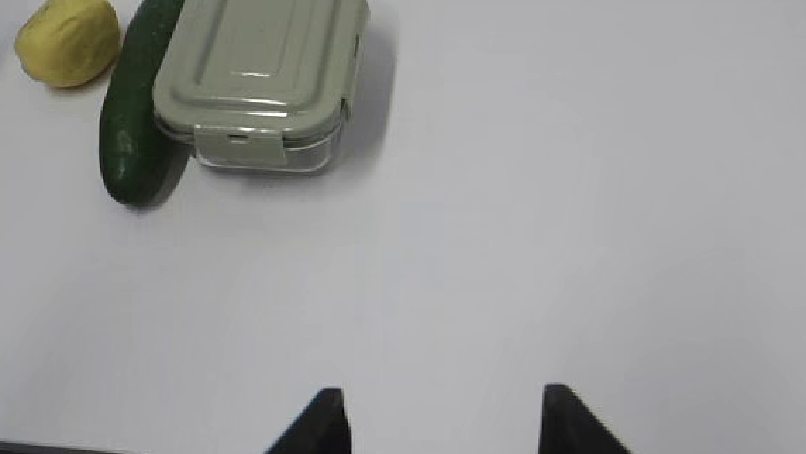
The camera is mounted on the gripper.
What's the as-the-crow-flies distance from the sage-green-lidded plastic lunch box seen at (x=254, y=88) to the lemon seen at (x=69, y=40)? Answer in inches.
Approximately 5.6 in

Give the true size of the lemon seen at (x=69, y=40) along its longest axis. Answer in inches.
Approximately 2.6 in

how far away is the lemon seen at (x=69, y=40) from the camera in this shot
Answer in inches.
Approximately 16.5 in

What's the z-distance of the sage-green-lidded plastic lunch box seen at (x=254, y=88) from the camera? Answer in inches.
Approximately 14.4 in

